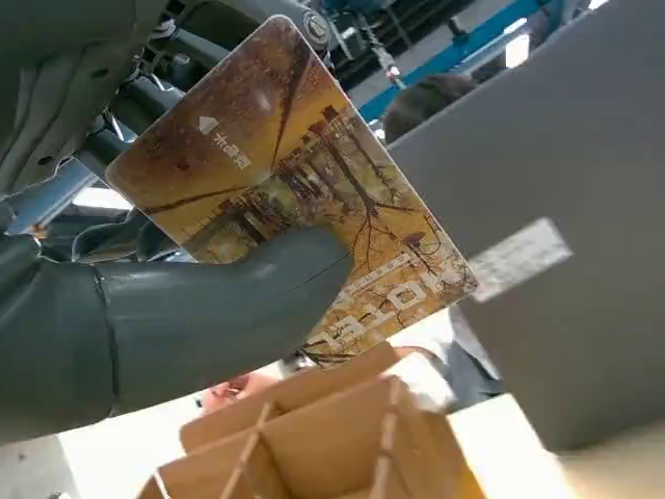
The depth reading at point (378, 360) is 10.3 inches.
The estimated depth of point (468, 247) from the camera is 12.2 inches.
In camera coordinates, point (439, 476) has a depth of 8.6 inches.
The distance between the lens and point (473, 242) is 12.2 inches.
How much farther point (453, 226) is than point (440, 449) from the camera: 2.9 inches.
